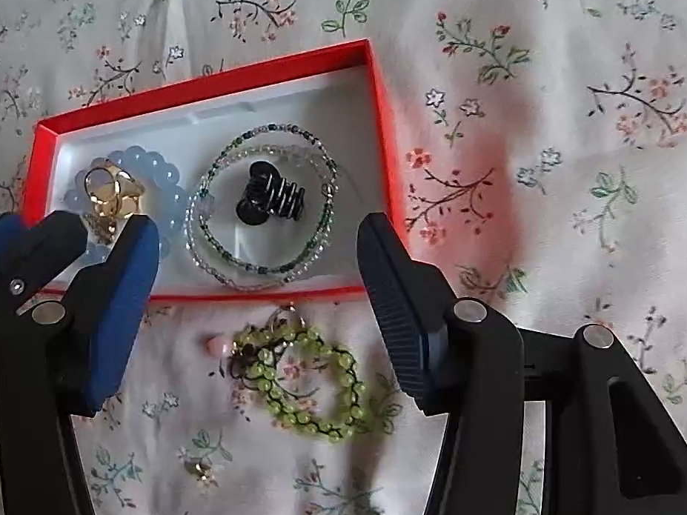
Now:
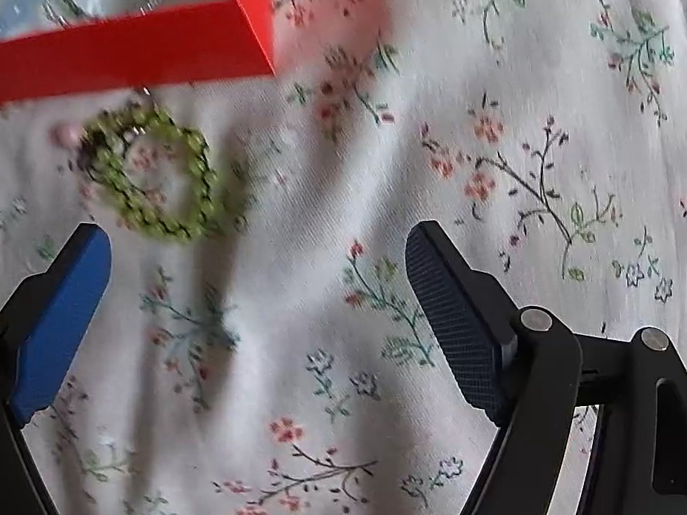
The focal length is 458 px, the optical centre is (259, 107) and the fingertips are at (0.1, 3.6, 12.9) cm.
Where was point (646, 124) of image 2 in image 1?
out of view
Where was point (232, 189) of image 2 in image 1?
[378, 397]
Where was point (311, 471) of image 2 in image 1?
out of view
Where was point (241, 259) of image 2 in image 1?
[387, 453]
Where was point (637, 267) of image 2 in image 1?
out of view
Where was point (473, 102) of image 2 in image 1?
[588, 308]
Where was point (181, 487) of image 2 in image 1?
out of view
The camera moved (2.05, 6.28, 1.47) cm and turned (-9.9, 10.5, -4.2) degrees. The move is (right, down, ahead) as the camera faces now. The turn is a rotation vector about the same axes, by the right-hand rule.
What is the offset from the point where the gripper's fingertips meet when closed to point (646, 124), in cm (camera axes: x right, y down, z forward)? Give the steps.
Match in image 1: out of view, so can't triangulate
Depth by eye ≈ 13.3 cm
Right of the camera ≈ 15.3 cm
Down from the camera ≈ 0.6 cm
Offset = (right, down, depth) - fingertips = (15.3, 0.6, 13.3) - (0.1, 3.6, 12.9) = (15.2, -3.0, 0.4) cm
Between the fingers? no
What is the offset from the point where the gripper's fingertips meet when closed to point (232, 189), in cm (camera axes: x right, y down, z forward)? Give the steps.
Match in image 1: (378, 397)
Lens distortion: too large to triangulate
Depth by eye ≈ 16.8 cm
Right of the camera = (x - centre x) · depth / focal length = (232 - 259) · 16.8 / 458 = -1.0 cm
Down from the camera = (y - centre y) · depth / focal length = (189 - 107) · 16.8 / 458 = 3.0 cm
Offset = (right, down, depth) - fingertips = (-1.0, 3.0, 16.8) - (0.1, 3.6, 12.9) = (-1.1, -0.6, 3.9) cm
Between the fingers? no
